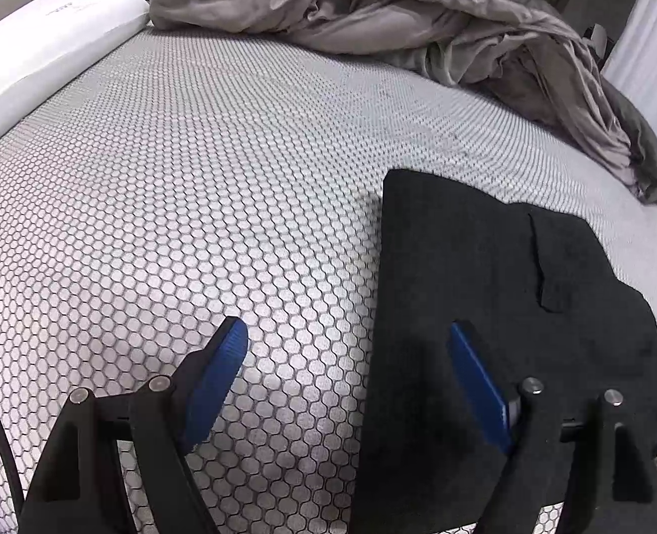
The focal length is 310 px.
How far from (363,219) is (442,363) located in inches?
4.23

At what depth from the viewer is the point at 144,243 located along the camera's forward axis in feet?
0.49

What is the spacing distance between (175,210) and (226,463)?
5.49 inches

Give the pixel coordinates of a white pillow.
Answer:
[33, 59]

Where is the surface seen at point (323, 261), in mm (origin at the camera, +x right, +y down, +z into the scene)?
(-3, -3, 174)

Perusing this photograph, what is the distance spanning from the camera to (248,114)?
24.8 cm

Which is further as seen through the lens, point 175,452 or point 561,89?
point 561,89

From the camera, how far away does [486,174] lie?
289 millimetres

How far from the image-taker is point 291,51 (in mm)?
382

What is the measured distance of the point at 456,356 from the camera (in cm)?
10.2

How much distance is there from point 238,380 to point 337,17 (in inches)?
22.29

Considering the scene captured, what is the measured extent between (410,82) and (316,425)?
0.48 m

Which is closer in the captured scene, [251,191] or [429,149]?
[251,191]

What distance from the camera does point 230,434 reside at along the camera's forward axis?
11.1 cm

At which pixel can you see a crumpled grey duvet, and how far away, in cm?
(380, 19), 41.2 cm

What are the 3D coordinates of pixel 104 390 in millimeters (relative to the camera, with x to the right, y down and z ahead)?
(-99, 56, 103)

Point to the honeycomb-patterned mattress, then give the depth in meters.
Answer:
(179, 205), 0.171 meters

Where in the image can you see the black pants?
(495, 305)

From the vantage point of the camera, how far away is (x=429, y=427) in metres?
0.11

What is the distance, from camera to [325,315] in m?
0.15
